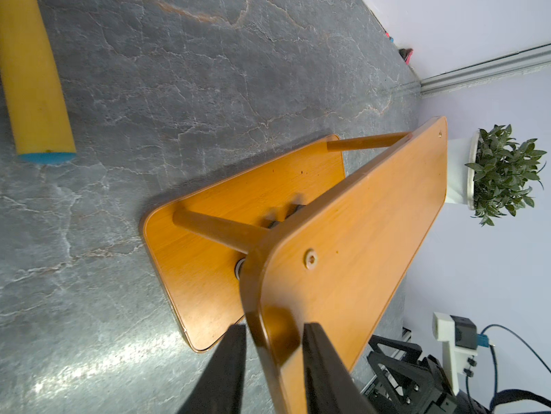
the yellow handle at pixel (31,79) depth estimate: 12 centimeters
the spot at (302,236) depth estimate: 9 centimeters
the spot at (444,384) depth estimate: 30 centimeters
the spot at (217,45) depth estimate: 21 centimeters
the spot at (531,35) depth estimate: 51 centimeters
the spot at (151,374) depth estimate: 19 centimeters
